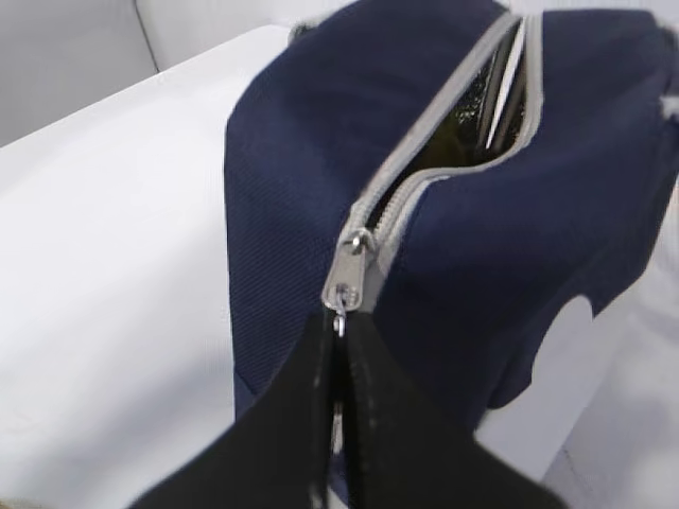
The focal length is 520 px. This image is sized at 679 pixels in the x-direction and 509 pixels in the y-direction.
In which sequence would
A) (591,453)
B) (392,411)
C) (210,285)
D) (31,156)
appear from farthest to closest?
(31,156)
(210,285)
(591,453)
(392,411)

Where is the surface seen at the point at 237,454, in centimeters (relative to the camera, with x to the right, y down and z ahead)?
(-1.3, 2.8, 6.7)

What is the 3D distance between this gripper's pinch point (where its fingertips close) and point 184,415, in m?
0.26

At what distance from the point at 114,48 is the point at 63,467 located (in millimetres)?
872

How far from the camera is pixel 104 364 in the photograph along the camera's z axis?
14.78 inches

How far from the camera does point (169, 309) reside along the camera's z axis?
0.41 metres

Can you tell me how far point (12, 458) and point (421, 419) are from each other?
0.35 meters

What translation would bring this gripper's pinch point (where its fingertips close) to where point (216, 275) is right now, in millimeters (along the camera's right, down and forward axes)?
(-102, 8, 308)

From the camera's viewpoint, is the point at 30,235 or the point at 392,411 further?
the point at 30,235

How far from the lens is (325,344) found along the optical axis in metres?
0.10

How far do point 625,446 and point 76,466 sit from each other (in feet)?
1.08

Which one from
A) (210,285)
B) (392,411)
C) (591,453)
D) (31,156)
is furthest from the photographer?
(31,156)

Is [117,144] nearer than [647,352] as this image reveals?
No

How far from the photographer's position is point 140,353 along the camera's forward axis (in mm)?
379

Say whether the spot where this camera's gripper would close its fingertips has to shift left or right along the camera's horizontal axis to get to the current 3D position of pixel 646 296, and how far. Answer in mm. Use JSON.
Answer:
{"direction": "right", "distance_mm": 223}

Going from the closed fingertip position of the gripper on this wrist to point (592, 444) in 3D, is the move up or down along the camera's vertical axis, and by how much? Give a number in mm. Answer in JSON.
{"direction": "down", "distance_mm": 99}

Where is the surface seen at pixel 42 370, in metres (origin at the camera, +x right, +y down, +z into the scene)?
(-0.215, 0.098, 0.377)

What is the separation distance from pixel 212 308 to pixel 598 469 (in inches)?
10.96

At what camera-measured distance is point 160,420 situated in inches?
13.38

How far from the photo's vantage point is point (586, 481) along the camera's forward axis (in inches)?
11.64

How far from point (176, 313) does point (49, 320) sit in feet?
0.34

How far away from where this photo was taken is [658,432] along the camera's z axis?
311 mm

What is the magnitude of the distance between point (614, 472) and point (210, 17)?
0.91m

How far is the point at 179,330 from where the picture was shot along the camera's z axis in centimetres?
39.1

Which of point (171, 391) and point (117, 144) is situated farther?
point (117, 144)

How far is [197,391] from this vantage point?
351 mm

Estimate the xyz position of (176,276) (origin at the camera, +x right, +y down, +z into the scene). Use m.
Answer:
(-0.137, 0.034, 0.432)
